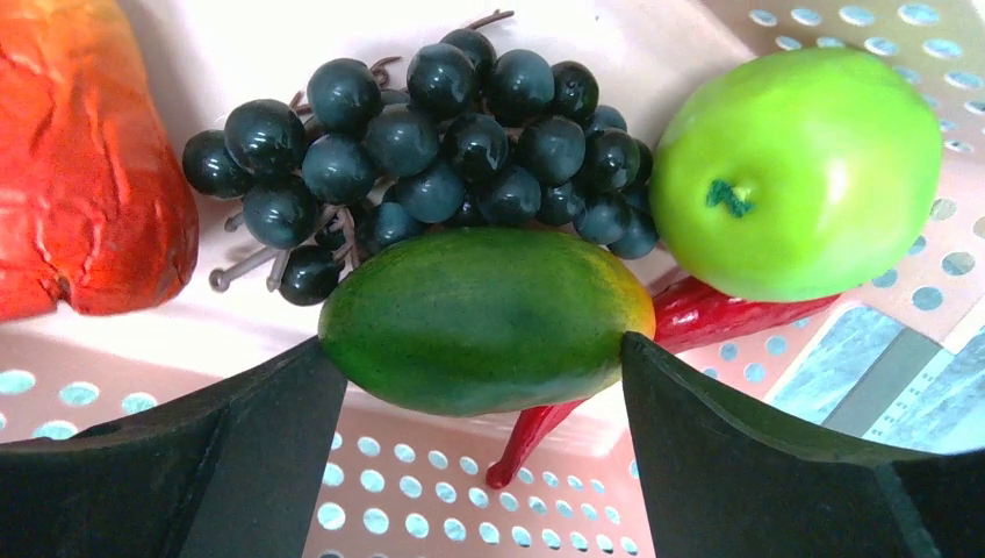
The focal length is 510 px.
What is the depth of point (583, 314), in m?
0.126
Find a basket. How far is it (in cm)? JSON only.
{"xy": [408, 505], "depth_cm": 17.2}
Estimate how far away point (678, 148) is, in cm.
14.6
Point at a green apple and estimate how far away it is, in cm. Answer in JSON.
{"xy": [798, 156], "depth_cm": 12.8}
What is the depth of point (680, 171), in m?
0.146
